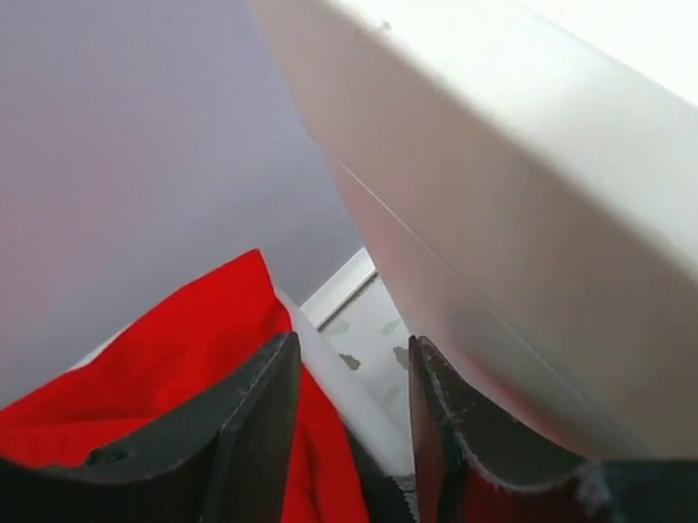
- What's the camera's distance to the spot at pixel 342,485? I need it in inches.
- That's 7.7 inches.
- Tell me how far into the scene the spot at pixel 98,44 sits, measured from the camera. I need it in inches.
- Roughly 7.5 inches from the viewpoint.
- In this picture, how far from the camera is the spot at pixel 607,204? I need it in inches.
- It's 2.4 inches away.
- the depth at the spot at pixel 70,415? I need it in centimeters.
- The spot at pixel 70,415 sits about 23.4 centimeters away.
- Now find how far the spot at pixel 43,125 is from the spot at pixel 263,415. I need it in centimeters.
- That's roughly 15.2 centimeters.
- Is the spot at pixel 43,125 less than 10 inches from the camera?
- yep
